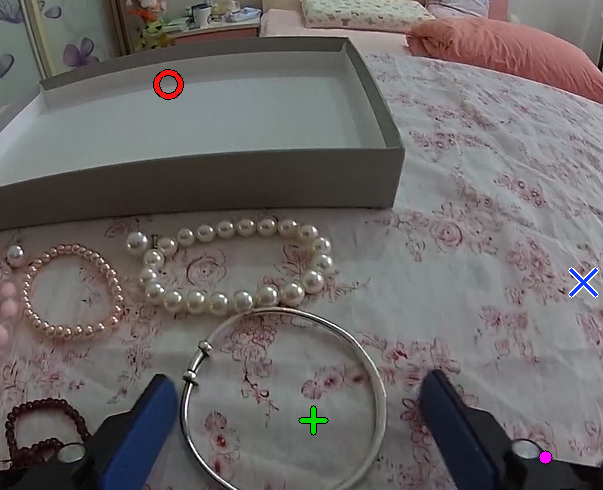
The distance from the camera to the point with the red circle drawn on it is 11.7in.
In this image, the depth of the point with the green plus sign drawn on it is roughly 4.3in.
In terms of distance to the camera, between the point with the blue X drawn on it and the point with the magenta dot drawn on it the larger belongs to the point with the blue X drawn on it.
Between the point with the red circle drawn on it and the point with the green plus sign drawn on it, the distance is 12.1in.
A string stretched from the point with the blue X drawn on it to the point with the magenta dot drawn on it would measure 5.1in.
